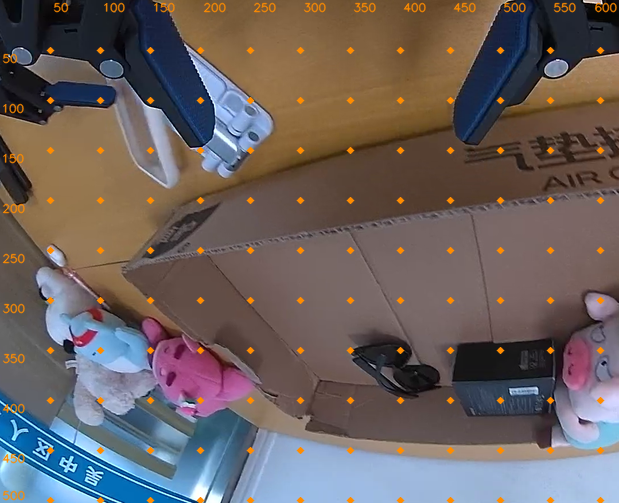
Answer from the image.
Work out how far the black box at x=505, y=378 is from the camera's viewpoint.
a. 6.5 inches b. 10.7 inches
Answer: b.
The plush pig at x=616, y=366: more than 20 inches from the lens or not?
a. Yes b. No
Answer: b.
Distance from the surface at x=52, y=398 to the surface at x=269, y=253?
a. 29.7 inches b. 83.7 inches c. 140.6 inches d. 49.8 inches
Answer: a.
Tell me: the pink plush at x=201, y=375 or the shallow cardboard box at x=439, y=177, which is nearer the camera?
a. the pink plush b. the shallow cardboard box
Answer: b.
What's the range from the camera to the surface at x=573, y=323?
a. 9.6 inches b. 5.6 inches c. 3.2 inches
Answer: a.
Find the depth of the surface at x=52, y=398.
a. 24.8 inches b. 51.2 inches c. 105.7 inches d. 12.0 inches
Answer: a.
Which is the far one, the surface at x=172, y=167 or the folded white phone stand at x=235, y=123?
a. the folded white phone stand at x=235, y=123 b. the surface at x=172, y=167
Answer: b.
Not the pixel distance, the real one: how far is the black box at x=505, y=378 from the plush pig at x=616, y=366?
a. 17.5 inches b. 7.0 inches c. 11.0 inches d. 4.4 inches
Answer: d.
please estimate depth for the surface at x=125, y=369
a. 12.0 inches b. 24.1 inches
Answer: b.
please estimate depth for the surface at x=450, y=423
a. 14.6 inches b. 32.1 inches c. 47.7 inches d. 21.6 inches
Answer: a.
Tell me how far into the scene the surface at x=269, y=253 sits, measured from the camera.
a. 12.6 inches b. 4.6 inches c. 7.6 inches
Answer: a.
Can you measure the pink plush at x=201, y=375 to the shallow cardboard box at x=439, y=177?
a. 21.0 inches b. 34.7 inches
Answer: a.
